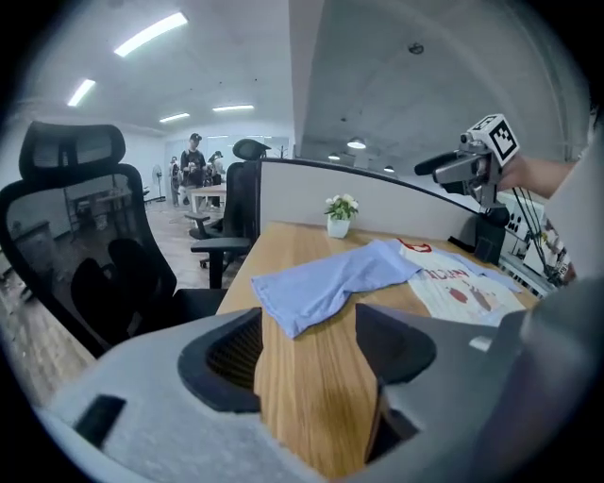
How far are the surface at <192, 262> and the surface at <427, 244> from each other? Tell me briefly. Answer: Somewhere around 2092mm.
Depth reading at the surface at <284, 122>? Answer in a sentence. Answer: It's about 4032mm away.
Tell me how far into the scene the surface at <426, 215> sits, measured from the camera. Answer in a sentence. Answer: It's about 637mm away.
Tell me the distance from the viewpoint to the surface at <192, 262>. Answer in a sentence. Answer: That's 1381mm.
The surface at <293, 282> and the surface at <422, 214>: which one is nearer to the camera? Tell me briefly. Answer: Should be the surface at <293, 282>.
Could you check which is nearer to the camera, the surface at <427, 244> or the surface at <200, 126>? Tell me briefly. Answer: Should be the surface at <427, 244>.
